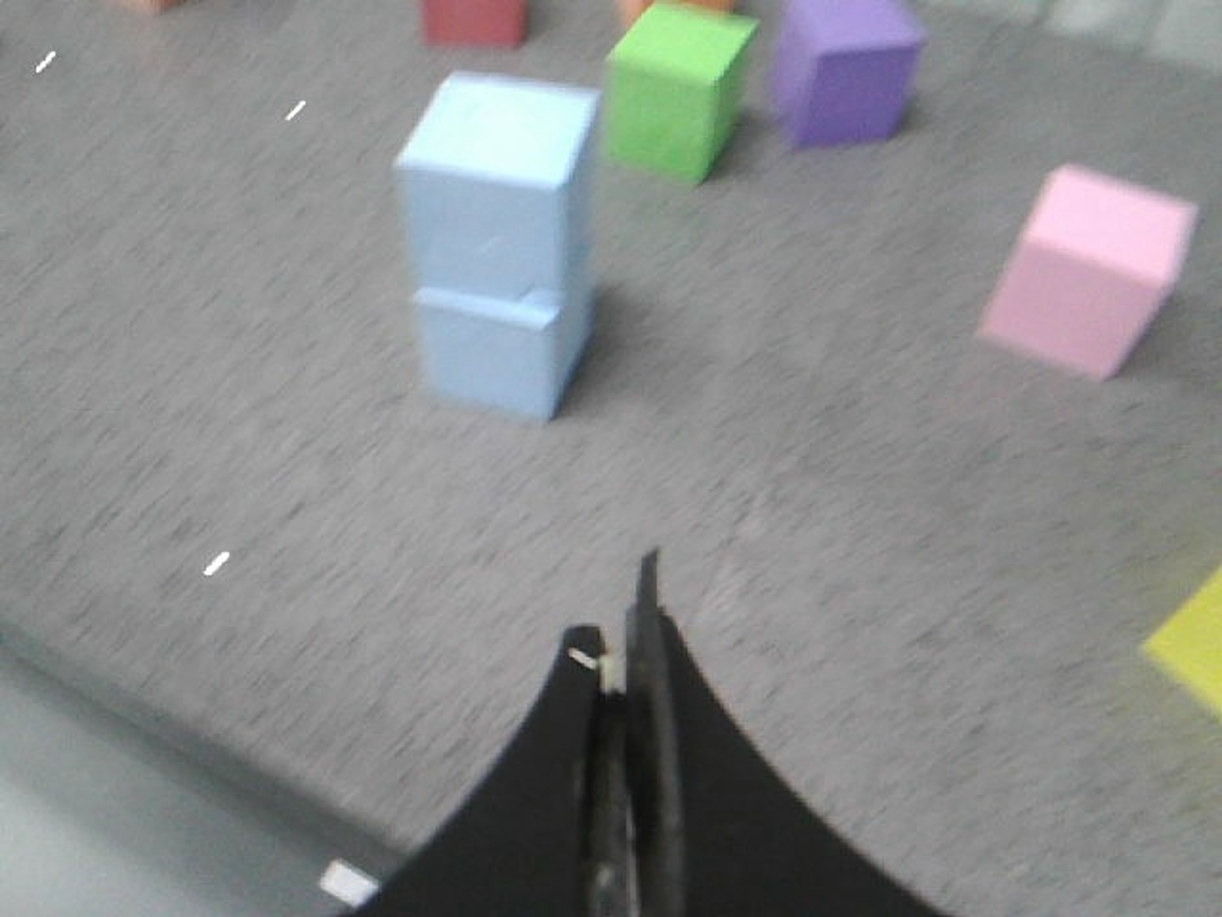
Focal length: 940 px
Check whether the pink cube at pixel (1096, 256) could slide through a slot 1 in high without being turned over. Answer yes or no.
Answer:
No.
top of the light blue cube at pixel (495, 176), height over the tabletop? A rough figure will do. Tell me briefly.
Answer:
It reaches 5 in.
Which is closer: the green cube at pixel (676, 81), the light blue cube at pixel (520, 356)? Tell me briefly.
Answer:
The light blue cube sits closer.
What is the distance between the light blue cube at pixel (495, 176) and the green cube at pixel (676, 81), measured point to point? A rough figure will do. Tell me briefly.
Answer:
Just about 8 in.
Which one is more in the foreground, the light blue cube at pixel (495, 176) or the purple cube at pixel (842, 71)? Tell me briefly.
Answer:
That's the light blue cube.
